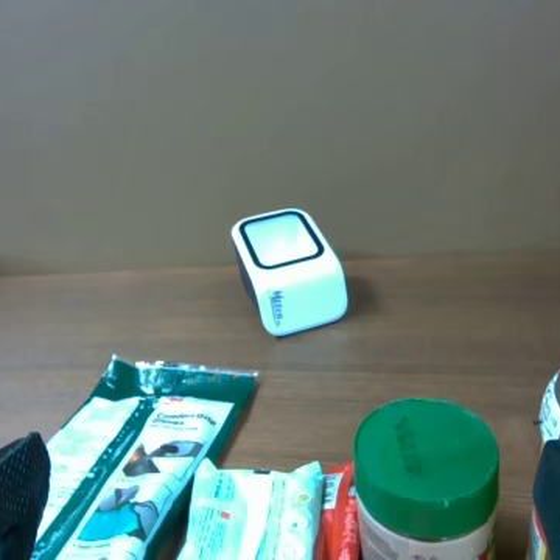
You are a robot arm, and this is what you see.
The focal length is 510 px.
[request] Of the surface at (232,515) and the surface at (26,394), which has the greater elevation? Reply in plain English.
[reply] The surface at (232,515) is higher.
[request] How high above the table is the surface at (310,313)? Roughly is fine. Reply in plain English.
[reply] Its height is 2 centimeters.
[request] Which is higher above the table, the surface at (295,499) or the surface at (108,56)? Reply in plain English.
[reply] The surface at (108,56) is higher.
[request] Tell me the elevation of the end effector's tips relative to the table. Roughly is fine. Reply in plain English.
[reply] I'd estimate 19 centimeters.
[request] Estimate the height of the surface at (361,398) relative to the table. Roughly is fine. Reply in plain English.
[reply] It's 0 centimeters up.
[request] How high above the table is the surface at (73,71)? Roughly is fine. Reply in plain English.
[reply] Its height is 26 centimeters.
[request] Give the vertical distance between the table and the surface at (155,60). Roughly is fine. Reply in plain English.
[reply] Its height is 26 centimeters.
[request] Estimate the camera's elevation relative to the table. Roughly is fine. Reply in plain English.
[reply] It's 26 centimeters up.
